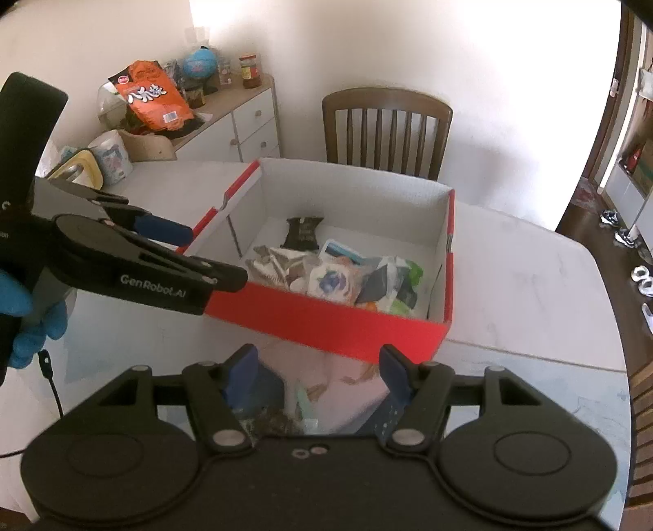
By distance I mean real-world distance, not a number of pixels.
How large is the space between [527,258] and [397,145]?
2.590 feet

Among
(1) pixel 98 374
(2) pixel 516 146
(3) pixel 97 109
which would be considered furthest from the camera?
(2) pixel 516 146

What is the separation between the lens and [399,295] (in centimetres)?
31.9

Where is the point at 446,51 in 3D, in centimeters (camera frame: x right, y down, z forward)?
(41.9, -75.8, 73.8)

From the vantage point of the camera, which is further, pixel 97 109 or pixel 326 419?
pixel 97 109

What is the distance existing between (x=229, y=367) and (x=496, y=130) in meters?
1.189

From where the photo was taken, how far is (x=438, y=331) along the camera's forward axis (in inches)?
9.36

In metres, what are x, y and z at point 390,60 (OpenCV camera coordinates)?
(0.240, -0.759, 0.835)

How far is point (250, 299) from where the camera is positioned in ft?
0.959

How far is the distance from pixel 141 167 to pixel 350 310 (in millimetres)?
742

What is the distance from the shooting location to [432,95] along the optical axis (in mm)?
886

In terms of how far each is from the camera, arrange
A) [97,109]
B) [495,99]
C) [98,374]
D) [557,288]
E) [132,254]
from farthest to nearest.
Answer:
[495,99], [97,109], [557,288], [98,374], [132,254]

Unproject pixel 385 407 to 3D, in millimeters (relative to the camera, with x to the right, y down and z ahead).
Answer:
(67, 134, 294)

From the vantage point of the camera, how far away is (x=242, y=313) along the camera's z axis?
0.330 meters

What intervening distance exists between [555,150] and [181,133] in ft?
4.212

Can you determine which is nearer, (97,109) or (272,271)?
(272,271)

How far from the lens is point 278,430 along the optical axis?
25.6 cm

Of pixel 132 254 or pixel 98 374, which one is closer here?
pixel 132 254

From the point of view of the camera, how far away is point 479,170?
1.037 m

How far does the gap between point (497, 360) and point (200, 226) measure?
1.269 feet

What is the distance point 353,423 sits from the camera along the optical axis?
0.285m

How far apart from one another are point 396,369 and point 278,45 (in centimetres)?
122.7

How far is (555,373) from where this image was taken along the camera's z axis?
0.953 ft
